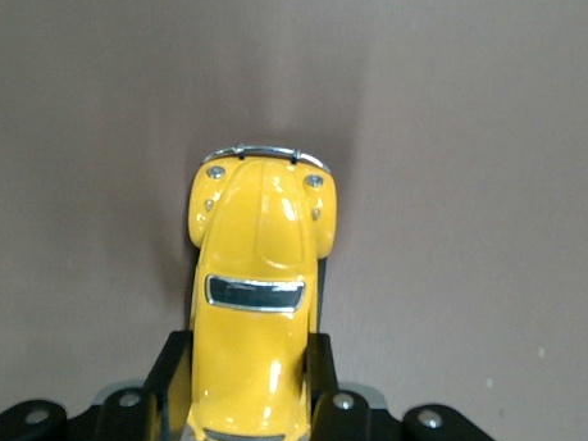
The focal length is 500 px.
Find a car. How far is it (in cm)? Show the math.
Position in the image: (254, 296)
Edge pixels: (191, 303), (320, 303)
Apparent size = 320 − 191 = 129 px
Actual size ≈ 4.0 cm
Distance = focal length × actual size ÷ apparent size = 500 × 4.0 ÷ 129 = 15.5 cm
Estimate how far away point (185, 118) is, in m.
0.167
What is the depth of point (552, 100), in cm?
17.7
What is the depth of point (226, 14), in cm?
16.2
